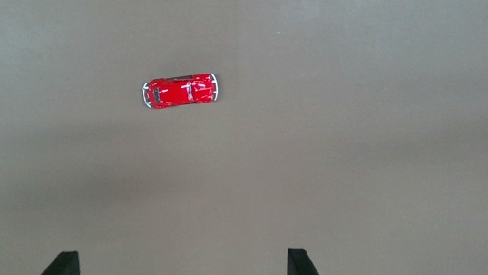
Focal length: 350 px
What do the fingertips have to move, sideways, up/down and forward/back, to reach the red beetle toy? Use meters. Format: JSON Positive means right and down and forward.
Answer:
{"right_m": -0.033, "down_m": -0.077, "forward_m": 0.382}
